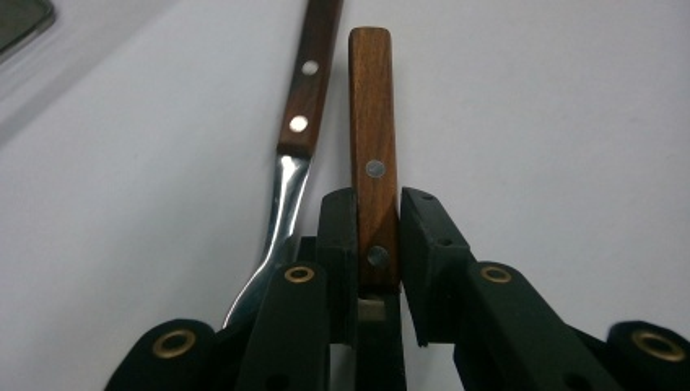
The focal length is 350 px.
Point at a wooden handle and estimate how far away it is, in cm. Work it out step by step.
Pixel: (300, 126)
Opposite edges: (293, 73), (328, 80)
Apparent span = sqrt((328 - 293)**2 + (80 - 73)**2) = 36 px
True span ~ 1.4 cm
Depth = focal length * true span / apparent span = 350 * 1.4 / 36 = 13.6 cm
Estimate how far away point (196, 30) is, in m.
0.15
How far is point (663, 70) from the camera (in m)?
0.16
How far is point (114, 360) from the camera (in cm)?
9.8
